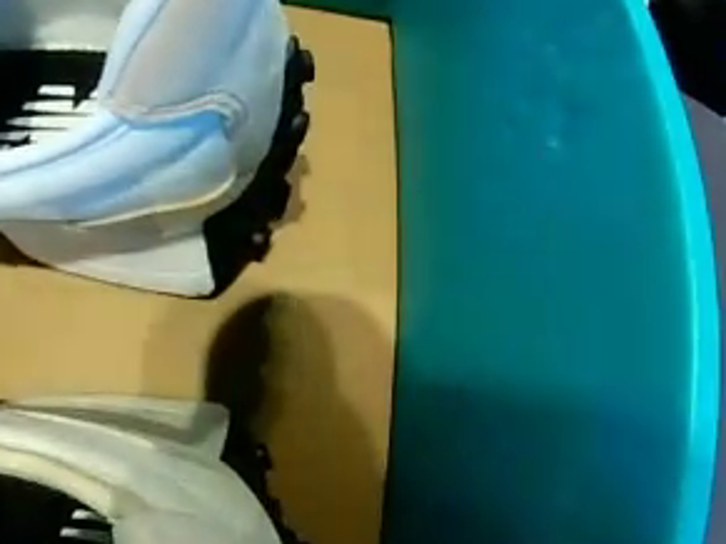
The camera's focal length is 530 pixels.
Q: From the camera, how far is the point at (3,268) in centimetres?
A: About 16.4 cm.
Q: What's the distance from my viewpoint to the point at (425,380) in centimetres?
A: That's 17.2 cm.
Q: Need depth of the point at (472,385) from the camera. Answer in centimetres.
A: Close to 14.3 cm.
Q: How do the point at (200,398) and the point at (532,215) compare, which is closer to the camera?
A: The point at (532,215) is closer to the camera.
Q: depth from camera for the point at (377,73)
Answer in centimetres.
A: The camera is 22.5 cm from the point at (377,73).
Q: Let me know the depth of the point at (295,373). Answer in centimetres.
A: 18.6 cm or so.
